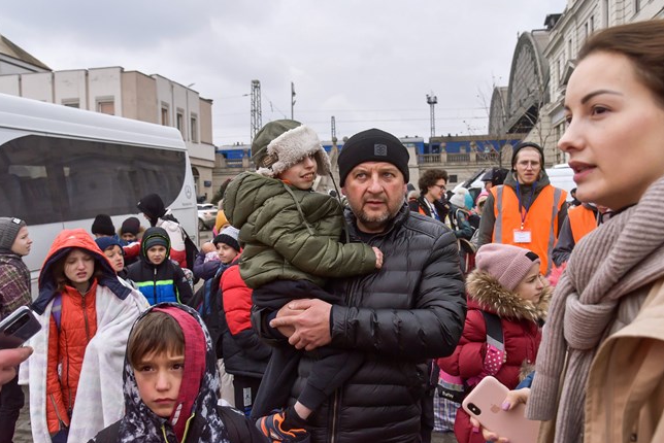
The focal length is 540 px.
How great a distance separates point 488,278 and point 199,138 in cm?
4354

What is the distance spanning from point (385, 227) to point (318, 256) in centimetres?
34

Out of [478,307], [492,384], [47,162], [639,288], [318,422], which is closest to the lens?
[639,288]

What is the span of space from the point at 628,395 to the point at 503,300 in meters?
2.03

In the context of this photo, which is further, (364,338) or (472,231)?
(472,231)

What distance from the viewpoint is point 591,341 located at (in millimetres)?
1190

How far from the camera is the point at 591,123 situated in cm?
119

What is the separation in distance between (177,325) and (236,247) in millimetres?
3130

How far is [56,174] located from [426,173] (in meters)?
5.82

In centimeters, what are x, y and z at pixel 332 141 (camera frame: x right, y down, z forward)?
(5, -702, 4775)

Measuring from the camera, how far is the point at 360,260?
2.27 metres

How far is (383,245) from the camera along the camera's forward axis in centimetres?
239

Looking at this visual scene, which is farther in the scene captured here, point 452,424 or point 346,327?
point 452,424

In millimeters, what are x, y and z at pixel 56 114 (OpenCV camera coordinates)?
(-4388, -1697, 8699)

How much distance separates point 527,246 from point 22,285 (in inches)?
184

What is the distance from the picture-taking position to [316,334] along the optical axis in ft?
7.17

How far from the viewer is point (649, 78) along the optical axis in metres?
1.13

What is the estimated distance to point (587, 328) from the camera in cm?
117

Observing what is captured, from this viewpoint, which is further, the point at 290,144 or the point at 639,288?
the point at 290,144

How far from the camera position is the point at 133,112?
120 ft

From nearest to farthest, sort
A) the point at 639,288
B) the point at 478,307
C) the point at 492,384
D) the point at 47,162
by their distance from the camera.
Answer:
the point at 639,288 < the point at 492,384 < the point at 478,307 < the point at 47,162

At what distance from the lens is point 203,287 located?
510cm

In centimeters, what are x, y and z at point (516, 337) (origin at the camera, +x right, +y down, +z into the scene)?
(106, 67, 310)
